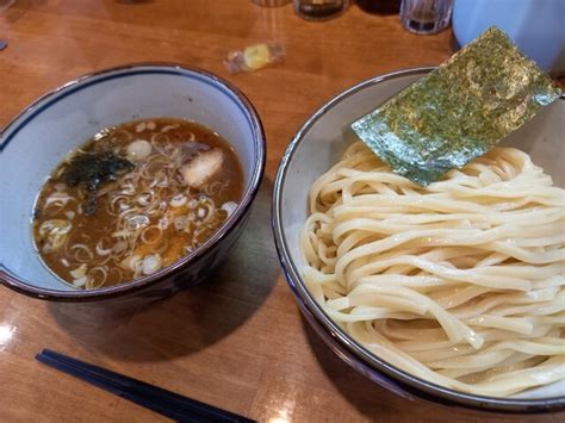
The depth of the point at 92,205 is 0.414 m.
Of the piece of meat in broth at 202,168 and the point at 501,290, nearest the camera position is the point at 501,290.
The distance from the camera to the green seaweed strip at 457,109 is 0.390 m.
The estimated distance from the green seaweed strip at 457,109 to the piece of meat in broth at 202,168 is 0.145 m.
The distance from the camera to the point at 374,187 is 0.386 m.
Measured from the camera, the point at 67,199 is 0.415 m away.
